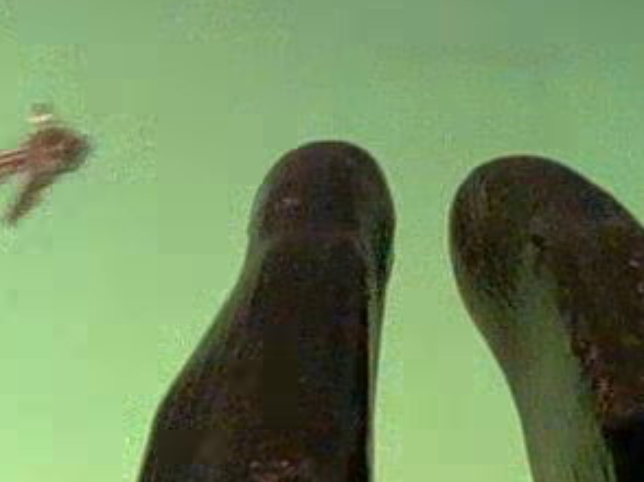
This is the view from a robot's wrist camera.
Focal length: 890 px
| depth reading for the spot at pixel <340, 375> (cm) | 6.3 |
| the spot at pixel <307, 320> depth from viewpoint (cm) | 6.7 |
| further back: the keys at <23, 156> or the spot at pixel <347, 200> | keys at <23, 156> |
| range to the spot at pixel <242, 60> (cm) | 39.9 |
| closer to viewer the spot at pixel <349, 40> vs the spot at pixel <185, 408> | spot at pixel <185, 408> |
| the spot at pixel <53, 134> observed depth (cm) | 38.2 |
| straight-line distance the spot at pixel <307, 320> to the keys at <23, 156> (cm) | 33.5 |
